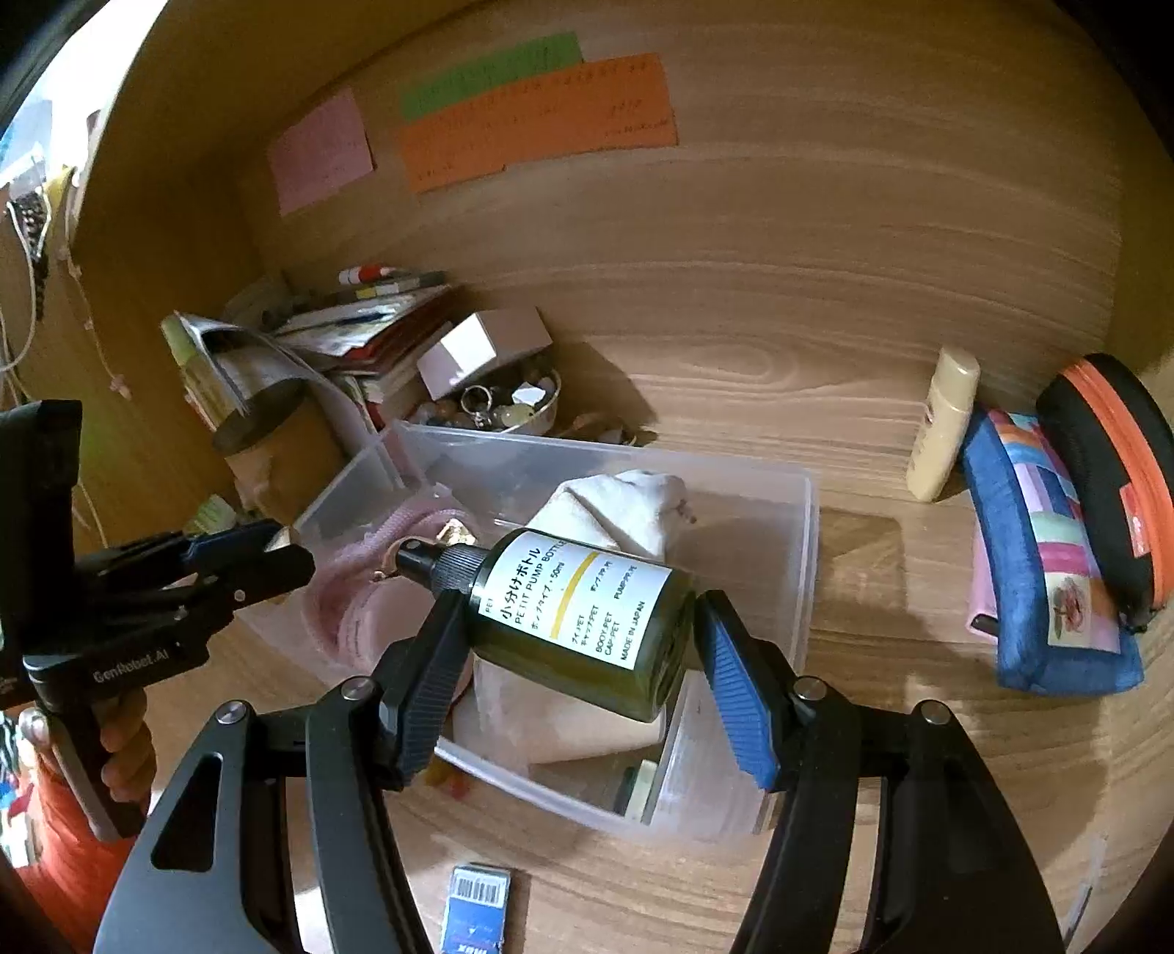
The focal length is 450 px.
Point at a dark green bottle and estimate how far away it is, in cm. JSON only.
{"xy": [593, 624], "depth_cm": 9.7}
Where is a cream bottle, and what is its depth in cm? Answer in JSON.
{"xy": [955, 379], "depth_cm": 18.2}
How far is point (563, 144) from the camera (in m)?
0.229
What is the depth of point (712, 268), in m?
0.256
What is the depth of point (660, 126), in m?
0.201
